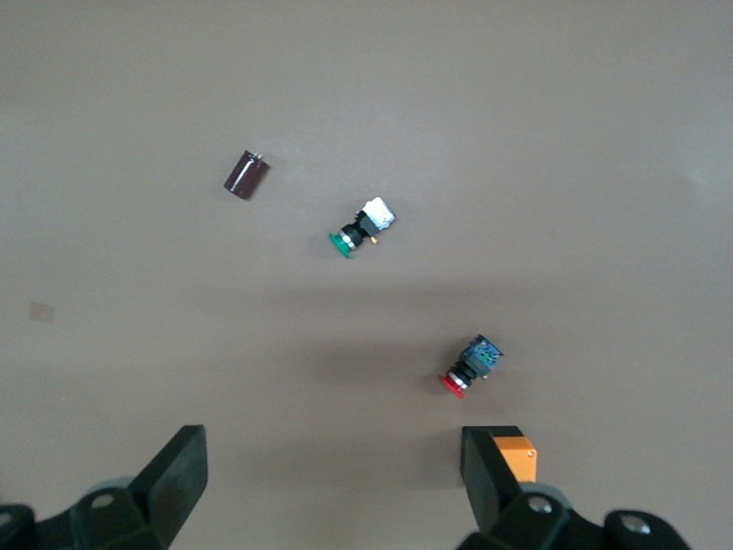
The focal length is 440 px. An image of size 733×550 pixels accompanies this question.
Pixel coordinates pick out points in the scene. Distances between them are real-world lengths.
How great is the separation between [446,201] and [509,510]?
1.551 feet

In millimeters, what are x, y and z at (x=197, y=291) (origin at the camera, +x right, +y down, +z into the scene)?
(-218, 19, 561)

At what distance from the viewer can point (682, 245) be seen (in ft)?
1.832

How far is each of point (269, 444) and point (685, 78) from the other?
27.38 inches

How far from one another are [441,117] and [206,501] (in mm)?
590

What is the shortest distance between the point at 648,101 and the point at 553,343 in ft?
1.046

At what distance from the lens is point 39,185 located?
21.34 inches

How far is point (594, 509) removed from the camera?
0.605 meters

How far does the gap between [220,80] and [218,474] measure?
50.7cm

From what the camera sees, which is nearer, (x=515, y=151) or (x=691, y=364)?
(x=515, y=151)

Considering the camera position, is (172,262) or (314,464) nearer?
(172,262)

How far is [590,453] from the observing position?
594mm

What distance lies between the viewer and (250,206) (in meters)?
0.547

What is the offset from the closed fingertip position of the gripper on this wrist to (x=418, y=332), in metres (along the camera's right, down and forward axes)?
(0.074, 0.012, 0.406)

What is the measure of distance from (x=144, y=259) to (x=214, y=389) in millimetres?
188

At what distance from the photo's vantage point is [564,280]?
0.563 m

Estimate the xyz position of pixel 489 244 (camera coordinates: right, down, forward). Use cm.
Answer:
(15.1, -4.0, 55.6)

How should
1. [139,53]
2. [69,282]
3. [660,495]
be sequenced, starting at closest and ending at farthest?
1. [139,53]
2. [69,282]
3. [660,495]

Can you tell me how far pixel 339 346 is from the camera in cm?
57.2

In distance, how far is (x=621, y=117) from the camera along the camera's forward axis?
53.7 cm

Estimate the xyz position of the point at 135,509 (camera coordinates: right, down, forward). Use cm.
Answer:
(-5.8, 5.8, 10.9)

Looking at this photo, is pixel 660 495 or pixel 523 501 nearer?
pixel 523 501

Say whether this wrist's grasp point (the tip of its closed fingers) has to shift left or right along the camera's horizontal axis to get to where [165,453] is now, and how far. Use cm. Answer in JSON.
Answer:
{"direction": "left", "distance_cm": 4.8}

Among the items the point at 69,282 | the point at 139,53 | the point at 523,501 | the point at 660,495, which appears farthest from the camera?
the point at 660,495

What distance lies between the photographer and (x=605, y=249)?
0.558 meters

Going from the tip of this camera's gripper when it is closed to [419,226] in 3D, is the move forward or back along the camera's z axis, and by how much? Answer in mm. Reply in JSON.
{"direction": "forward", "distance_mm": 388}

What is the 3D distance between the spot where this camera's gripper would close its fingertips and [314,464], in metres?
0.474
